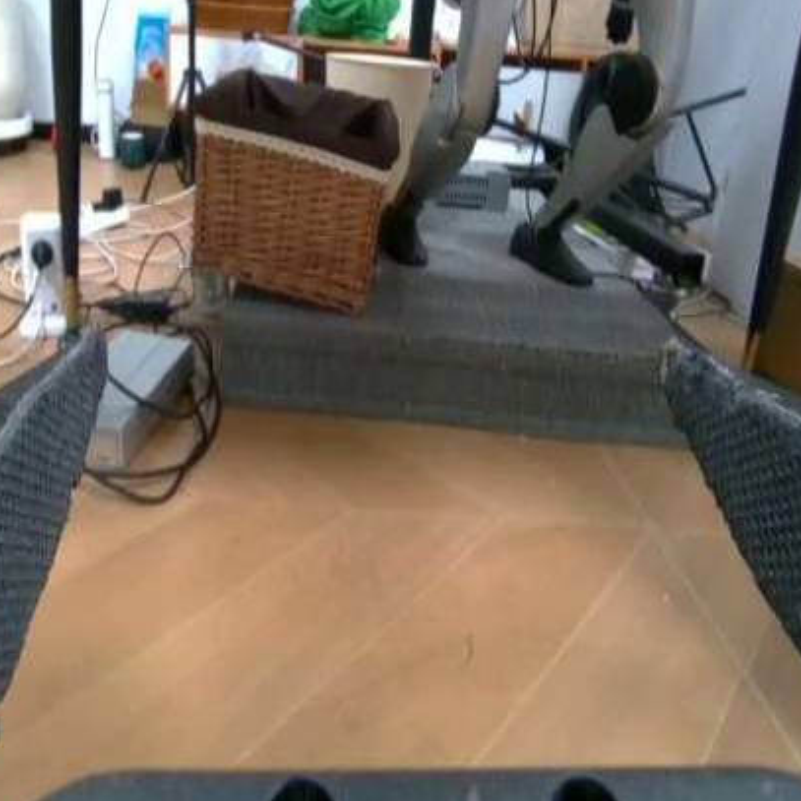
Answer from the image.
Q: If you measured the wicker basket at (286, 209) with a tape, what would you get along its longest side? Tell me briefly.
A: 288 mm.
